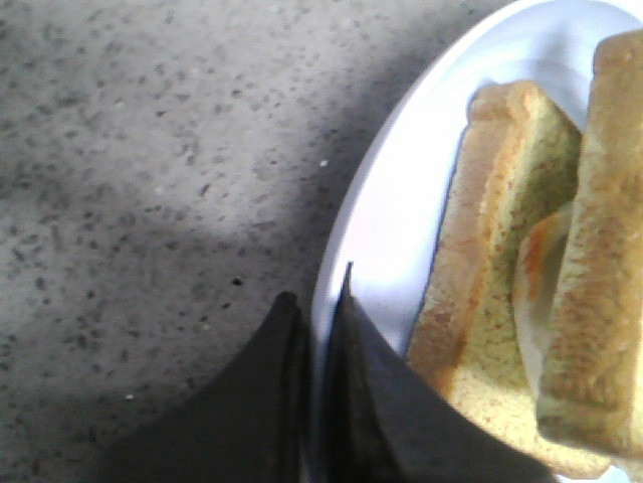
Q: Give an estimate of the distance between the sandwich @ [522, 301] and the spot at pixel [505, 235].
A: 2.0 cm
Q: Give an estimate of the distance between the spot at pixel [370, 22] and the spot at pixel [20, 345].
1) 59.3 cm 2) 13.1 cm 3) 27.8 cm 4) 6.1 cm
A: 2
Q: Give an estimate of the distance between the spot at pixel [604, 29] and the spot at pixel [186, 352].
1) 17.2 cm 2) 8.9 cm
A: 1
